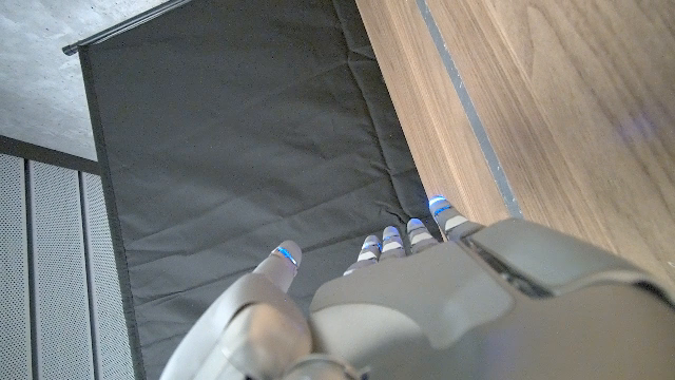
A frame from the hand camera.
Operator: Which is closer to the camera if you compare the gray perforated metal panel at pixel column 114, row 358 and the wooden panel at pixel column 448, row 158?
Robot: The wooden panel, it seems.
